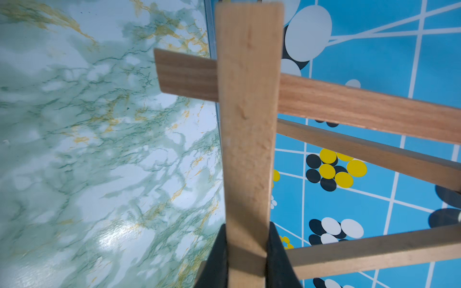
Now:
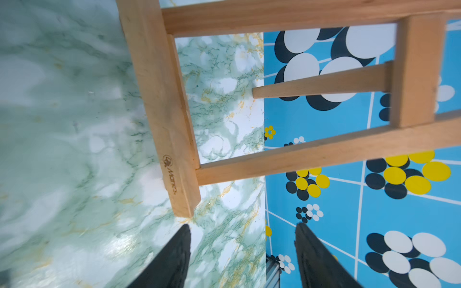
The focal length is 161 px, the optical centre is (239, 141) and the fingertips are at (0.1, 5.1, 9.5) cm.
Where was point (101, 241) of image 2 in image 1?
[45, 256]
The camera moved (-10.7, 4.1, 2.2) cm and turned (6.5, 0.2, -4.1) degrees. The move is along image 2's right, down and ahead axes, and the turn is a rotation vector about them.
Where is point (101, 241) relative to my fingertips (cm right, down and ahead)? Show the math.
Match in image 1: (45, 256)
Lens distortion: small
Without the rotation = (45, 256) rotated by (-6.5, -0.2, 4.1) degrees = (17, 270)
Parallax in x = 17 - 101 = -84 px
Pixels from centre = 17 - 239 = -222 px
Depth = (focal length · move right - pixels from centre · move ahead) / parallax = (161 · (-10.7) - (-222) · 2.2) / (-84) = (-1722.7 - (-488.4)) / (-84) = -1234.3 / (-84) = 14.7 cm
Right of the camera ≈ -12.6 cm
Down from the camera ≈ 8.6 cm
From the fingertips = (right, down, depth) - fingertips = (-12.6, 8.6, 14.7) - (0.1, 5.1, 9.5) = (-12.7, 3.5, 5.2) cm
Would closing now pinch that exact spot? no
